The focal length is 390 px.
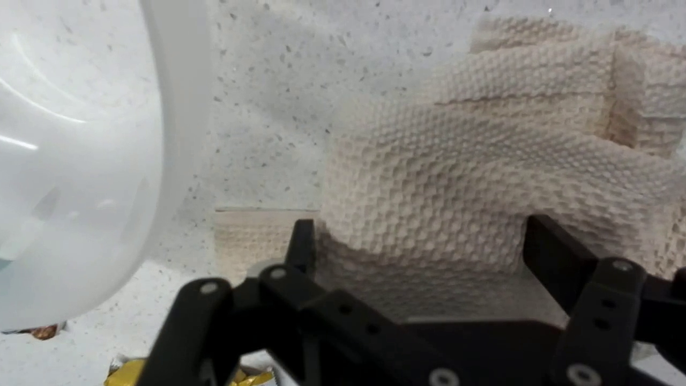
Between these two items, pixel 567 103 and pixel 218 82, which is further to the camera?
pixel 218 82

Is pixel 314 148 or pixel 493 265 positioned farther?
pixel 314 148

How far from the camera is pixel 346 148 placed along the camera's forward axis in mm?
150

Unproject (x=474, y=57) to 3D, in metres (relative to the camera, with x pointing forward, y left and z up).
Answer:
(0.157, -0.051, 0.055)

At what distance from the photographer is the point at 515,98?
15.7 cm

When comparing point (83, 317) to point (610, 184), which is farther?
point (83, 317)

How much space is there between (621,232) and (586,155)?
0.032 m

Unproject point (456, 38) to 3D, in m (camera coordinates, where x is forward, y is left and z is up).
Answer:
(0.156, -0.044, 0.062)

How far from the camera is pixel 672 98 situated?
0.149 m

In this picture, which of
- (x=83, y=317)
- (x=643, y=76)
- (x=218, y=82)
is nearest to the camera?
(x=643, y=76)

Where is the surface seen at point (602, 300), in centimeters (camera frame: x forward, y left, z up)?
(9.3, -6.1, -2.5)

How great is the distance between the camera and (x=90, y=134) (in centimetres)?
19.2

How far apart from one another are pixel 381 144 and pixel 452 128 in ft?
0.091

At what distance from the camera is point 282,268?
0.118 metres

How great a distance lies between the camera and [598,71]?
0.504 ft

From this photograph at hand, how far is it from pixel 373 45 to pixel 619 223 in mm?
117

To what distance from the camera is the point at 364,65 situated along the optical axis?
0.166m

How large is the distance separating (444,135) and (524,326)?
7.6cm

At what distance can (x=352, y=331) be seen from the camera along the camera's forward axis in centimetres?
8.5

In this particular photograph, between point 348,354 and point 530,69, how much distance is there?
0.429ft

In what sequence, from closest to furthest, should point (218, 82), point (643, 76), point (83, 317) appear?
point (643, 76)
point (218, 82)
point (83, 317)

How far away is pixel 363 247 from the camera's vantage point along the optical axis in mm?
149

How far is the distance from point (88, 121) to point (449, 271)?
0.595ft
